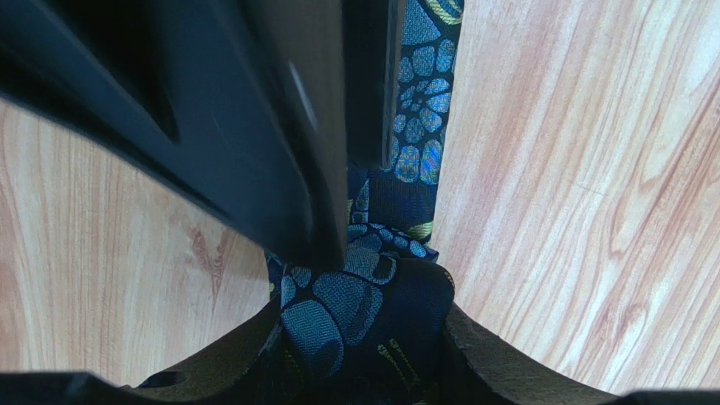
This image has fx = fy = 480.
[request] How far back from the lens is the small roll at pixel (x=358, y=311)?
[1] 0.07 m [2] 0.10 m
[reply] [2]
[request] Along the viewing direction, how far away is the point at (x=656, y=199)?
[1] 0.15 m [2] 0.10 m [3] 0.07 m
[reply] [1]
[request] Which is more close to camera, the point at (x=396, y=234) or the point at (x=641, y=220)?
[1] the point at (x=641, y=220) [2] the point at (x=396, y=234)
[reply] [2]
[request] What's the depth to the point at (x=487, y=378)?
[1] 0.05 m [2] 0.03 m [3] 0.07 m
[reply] [3]
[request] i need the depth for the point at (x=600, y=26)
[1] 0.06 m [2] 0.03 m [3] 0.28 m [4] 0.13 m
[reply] [4]
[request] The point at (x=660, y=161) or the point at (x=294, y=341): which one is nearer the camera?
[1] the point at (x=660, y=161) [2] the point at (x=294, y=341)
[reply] [2]
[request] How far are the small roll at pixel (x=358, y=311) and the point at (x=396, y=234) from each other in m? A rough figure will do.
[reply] 0.02 m
